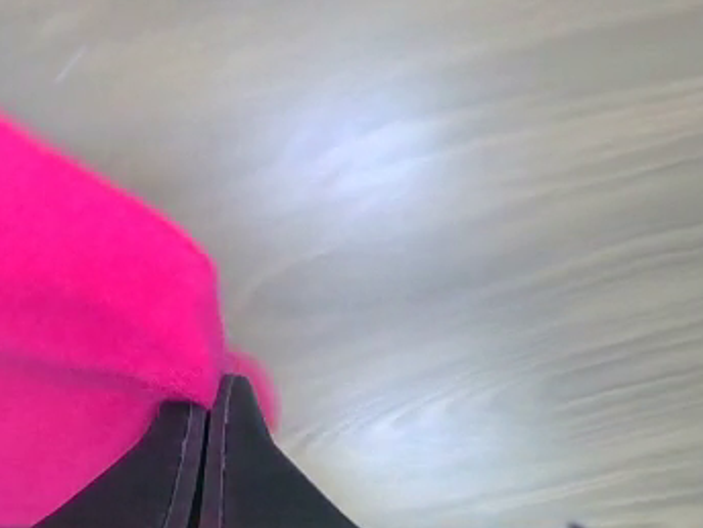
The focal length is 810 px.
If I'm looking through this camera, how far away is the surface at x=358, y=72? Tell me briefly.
Estimated at 362 millimetres.
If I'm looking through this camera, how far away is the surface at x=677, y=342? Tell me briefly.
Estimated at 388 millimetres.
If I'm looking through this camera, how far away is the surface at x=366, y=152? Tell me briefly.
Estimated at 362 millimetres.
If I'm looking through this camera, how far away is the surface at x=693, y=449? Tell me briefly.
Estimated at 390 millimetres.
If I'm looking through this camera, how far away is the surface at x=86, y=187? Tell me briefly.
Estimated at 335 millimetres.
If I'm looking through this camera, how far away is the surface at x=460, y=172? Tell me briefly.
Estimated at 370 millimetres.
